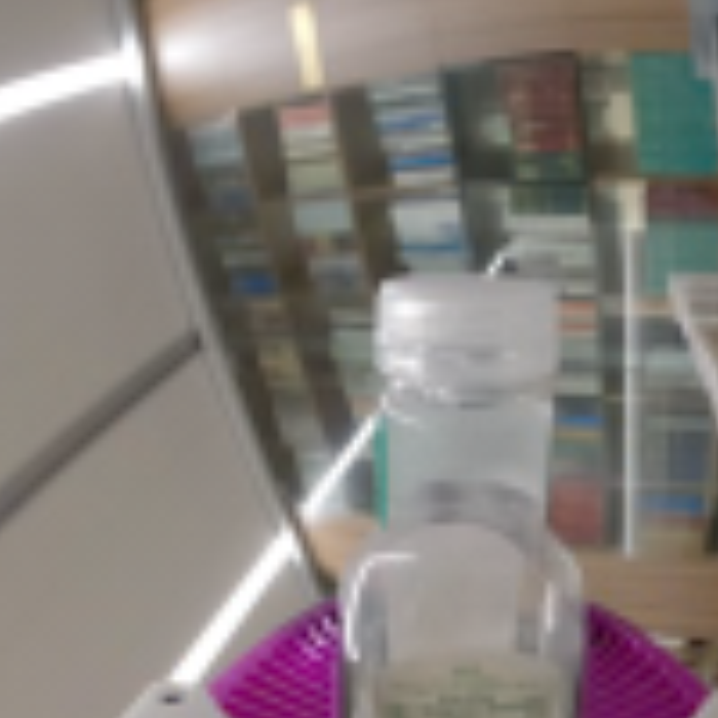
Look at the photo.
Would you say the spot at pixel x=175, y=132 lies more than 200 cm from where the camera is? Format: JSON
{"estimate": true}
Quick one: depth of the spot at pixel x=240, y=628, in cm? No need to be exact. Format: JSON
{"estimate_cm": 362}
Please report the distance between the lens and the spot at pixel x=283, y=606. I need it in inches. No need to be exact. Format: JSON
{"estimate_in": 156}
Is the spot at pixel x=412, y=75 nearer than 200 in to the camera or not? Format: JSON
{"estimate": true}
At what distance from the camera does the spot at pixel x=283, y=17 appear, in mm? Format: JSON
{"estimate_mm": 2258}
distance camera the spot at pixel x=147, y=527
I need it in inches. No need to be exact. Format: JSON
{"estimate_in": 120}
